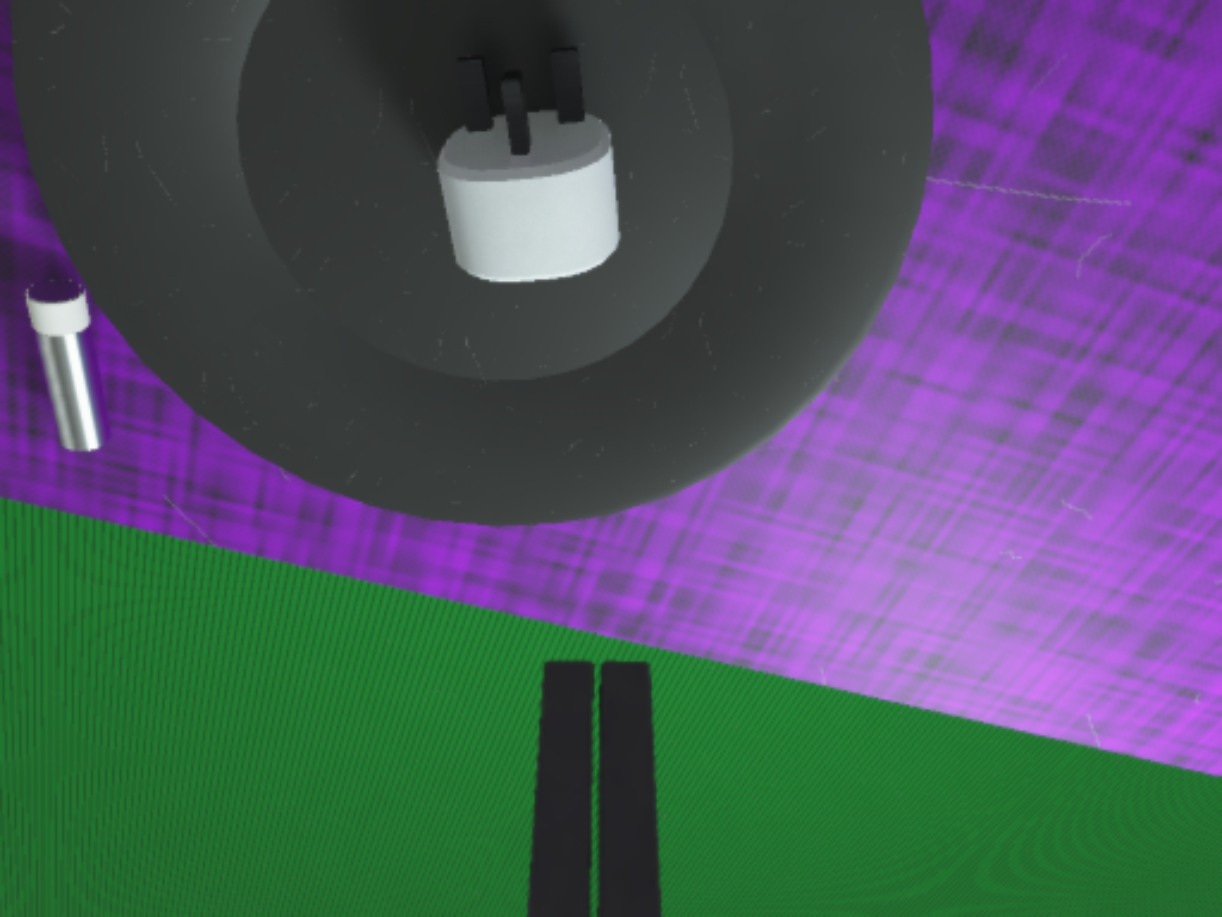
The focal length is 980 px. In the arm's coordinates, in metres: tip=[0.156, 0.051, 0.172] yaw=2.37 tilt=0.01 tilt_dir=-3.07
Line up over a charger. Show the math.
Charger: pixel (531, 182)
Where the gripper would land: (597, 252)
Gap right in the picture ≈ -0.015 m
Gap up in the picture ≈ 0.036 m
Picture right, in the arm's axes = (cos(yaw), sin(yaw)) = (cos(2.37), sin(2.37)) = (-0.717, 0.697)
Picture up, in the arm's axes = (-sin(yaw), cos(yaw)) = (-0.697, -0.717)
Move = gap right · picture right + gap up · picture up = -0.015 · (-0.717, 0.697) + 0.036 · (-0.697, -0.717) = (-0.014, -0.036) m
Target = tip + move = (0.156, 0.051) + (-0.014, -0.036) = (0.142, 0.015) m
Distance to move = √((-0.014)² + (-0.036)²) = 0.039 m
Lined up already (within 0.02 m)? 0.039 ≥ 0.02, so no
